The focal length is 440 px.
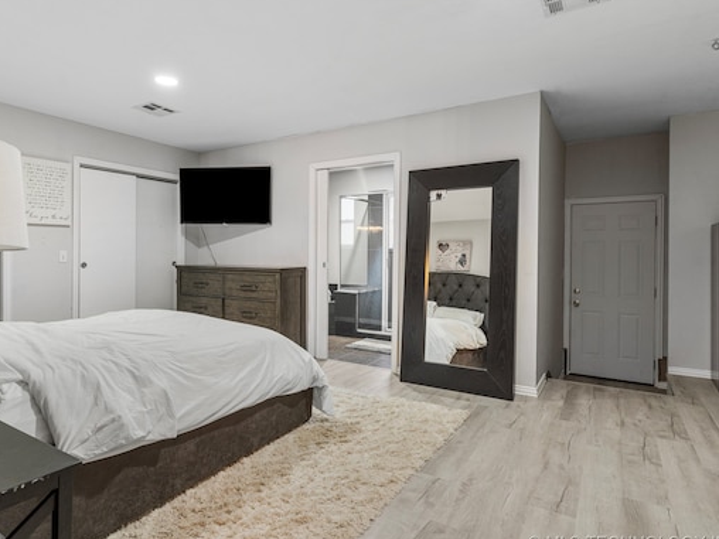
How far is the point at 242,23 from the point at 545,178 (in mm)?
2710

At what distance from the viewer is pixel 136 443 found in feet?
5.52

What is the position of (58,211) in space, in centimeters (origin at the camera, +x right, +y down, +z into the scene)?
(-282, -54, 389)

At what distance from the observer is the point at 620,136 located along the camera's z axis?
15.6 feet

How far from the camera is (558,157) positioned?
14.9ft

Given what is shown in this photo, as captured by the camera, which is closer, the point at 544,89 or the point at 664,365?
the point at 544,89

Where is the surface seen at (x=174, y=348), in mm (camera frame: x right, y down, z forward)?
(-879, 374, 2024)

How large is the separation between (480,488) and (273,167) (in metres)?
3.80

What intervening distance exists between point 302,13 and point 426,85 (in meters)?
1.31

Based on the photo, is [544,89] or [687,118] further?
[687,118]

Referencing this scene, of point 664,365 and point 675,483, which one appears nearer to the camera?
point 675,483

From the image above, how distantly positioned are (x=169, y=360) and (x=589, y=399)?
3.11 m

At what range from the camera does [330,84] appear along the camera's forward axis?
328 centimetres

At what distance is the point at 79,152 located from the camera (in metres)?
4.05

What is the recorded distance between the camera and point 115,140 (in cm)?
438

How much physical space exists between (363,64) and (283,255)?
2.40 metres

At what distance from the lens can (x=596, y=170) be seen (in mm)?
4944

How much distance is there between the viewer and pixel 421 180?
386 centimetres

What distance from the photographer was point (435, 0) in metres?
2.23

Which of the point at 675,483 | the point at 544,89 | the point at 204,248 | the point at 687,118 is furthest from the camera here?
the point at 204,248

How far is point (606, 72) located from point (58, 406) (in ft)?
12.3

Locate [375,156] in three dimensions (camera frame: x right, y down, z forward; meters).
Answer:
(0.15, -1.09, 4.18)

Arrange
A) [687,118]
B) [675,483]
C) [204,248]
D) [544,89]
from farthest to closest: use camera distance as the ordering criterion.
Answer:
[204,248]
[687,118]
[544,89]
[675,483]
